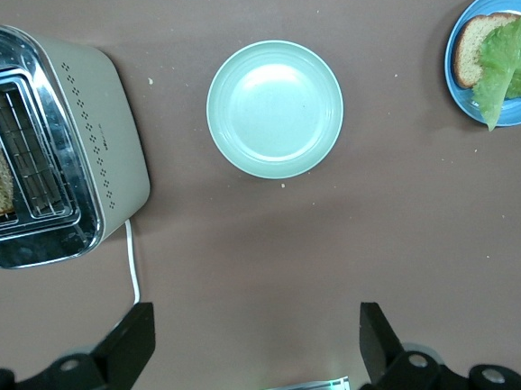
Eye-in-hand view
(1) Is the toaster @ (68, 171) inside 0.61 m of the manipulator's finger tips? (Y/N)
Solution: Y
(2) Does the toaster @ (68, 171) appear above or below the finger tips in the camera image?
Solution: above
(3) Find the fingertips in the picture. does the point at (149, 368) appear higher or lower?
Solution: lower
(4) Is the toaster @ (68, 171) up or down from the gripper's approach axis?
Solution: up
